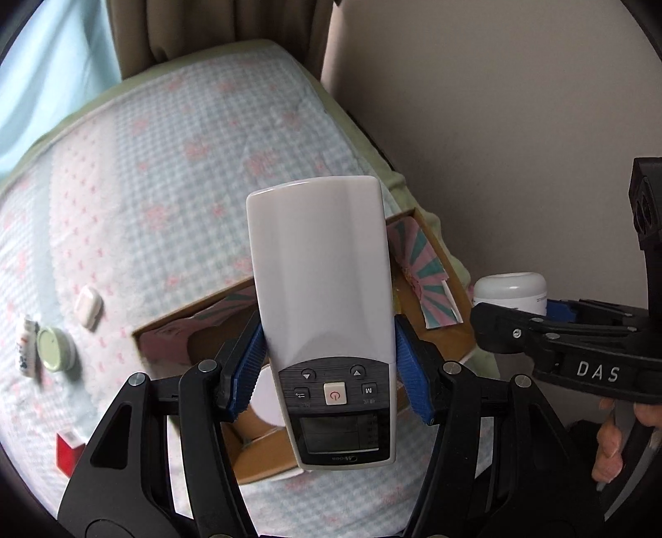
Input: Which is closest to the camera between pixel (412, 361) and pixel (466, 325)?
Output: pixel (412, 361)
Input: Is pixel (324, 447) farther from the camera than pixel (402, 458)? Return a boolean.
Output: false
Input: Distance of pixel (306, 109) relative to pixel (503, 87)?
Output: 34.6 centimetres
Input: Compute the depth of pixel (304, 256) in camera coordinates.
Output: 9.7 centimetres
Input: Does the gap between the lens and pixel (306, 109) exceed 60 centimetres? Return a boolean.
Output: false
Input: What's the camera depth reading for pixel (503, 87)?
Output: 27.6 centimetres
